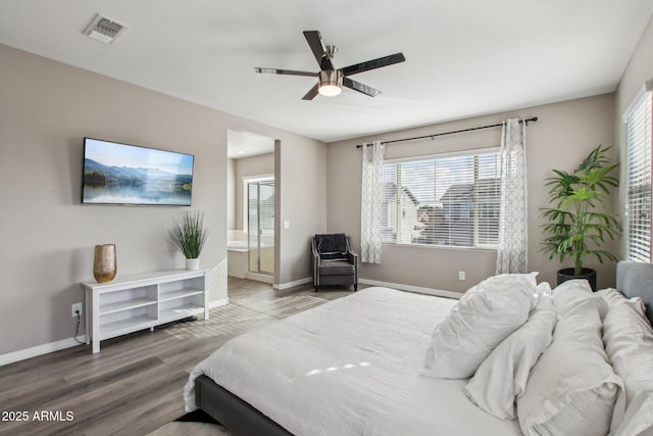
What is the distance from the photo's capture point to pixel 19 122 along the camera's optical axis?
272 cm

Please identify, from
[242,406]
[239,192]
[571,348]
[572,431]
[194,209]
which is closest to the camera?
[572,431]

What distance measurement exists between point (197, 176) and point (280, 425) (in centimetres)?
338

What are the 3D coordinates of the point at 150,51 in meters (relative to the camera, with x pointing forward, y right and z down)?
(2.73, -1.54, -1.46)

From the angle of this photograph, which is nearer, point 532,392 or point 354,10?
point 532,392

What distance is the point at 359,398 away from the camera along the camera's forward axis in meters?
1.24

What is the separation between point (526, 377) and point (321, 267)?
4.00m

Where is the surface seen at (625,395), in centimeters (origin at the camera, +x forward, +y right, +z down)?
(91, 87, 52)

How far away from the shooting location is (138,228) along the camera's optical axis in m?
3.48

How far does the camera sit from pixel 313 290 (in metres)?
5.20

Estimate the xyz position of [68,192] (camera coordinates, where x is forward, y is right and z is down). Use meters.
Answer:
(2.99, -2.47, -0.24)

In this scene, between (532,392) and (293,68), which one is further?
(293,68)

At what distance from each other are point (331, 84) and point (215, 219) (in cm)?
258

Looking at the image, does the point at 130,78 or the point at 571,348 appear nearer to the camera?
the point at 571,348

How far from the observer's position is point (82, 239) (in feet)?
10.1

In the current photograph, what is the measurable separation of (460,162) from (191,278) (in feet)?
13.4

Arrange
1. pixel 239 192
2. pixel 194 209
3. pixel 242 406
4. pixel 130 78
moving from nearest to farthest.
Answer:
pixel 242 406 < pixel 130 78 < pixel 194 209 < pixel 239 192

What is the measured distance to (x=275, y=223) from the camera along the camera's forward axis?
531 centimetres

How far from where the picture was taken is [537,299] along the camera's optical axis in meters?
1.71

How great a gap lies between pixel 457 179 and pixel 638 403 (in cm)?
420

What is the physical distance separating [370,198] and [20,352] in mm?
4632

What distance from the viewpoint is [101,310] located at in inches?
117

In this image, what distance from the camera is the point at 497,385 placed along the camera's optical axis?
117 centimetres
